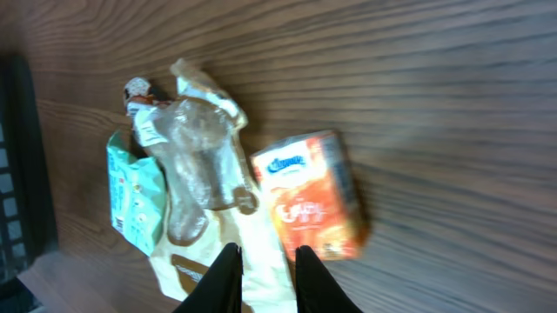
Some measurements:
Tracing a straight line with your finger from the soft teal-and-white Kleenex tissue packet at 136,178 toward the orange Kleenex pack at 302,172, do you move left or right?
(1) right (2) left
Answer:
1
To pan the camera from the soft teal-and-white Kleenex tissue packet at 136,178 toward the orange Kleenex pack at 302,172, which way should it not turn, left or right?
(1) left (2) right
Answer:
1
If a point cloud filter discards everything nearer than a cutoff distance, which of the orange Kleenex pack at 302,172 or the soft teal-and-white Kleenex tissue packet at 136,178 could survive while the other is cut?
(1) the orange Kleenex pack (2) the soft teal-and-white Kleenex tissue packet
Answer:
2
